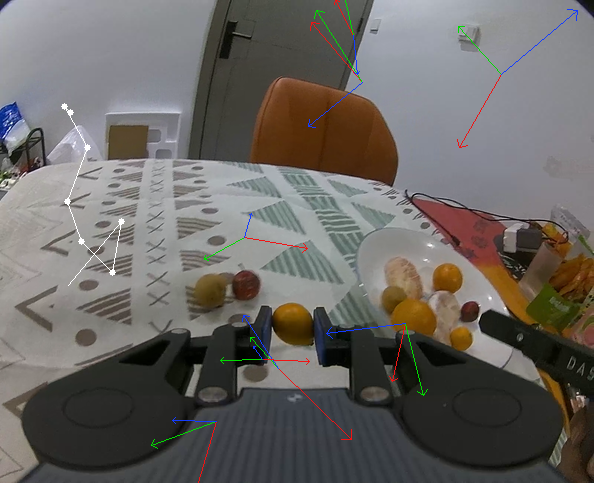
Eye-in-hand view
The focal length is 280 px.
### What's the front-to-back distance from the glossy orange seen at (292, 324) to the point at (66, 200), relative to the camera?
approximately 0.125 m

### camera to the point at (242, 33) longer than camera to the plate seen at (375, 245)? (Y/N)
Y

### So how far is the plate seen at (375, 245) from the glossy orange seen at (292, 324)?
approximately 0.187 m

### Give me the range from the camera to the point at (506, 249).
approximately 0.502 m

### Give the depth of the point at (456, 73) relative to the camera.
approximately 0.798 m

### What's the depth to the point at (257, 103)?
approximately 1.462 m

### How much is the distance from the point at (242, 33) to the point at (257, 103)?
approximately 0.448 m

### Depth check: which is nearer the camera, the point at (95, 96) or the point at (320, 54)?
the point at (95, 96)

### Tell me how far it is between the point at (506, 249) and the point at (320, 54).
approximately 1.481 m

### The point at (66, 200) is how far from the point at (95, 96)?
approximately 1.405 m

